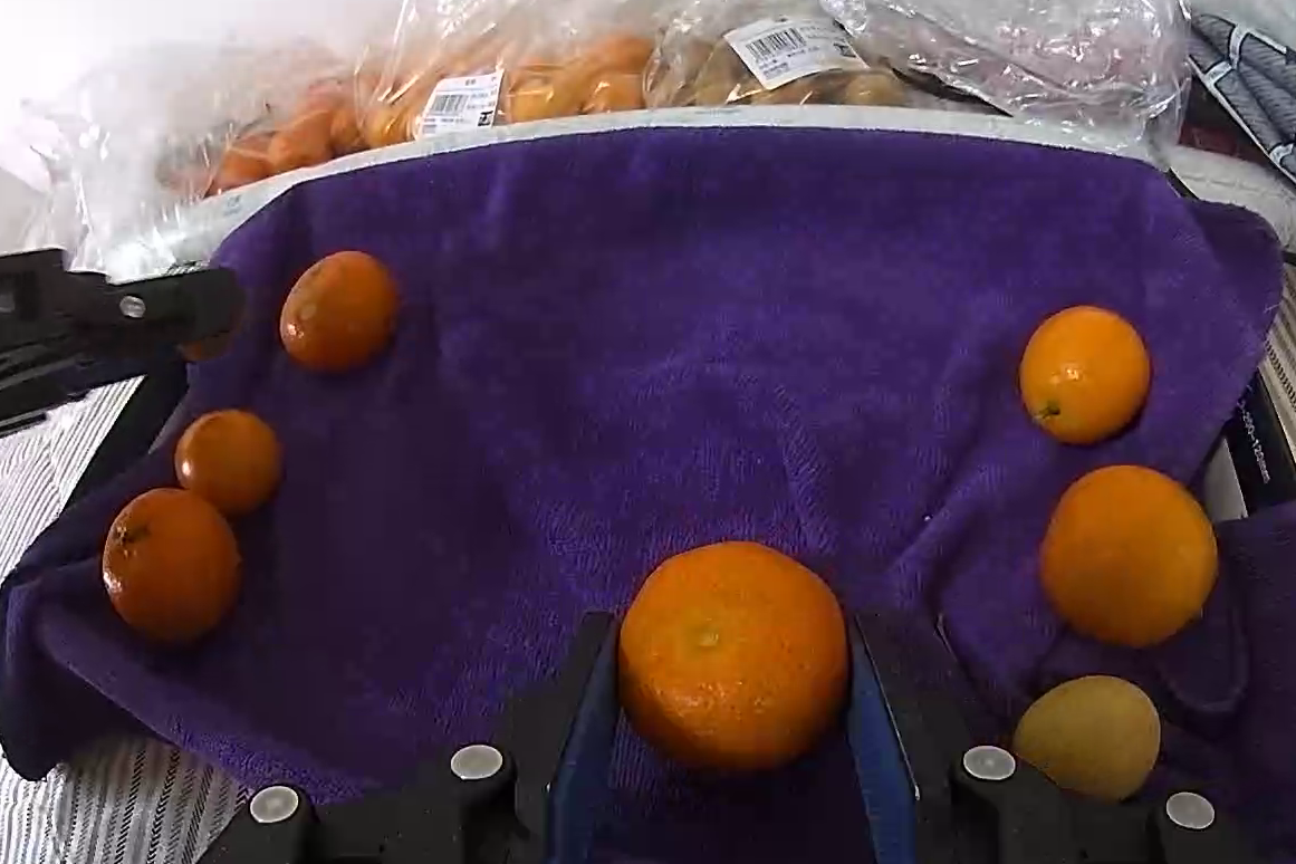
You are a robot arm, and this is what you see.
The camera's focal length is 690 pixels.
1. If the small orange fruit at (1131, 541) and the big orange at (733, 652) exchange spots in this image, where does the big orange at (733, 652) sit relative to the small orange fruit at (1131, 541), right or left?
Right.
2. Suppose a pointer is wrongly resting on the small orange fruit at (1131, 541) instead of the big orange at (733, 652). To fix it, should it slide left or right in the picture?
Left.
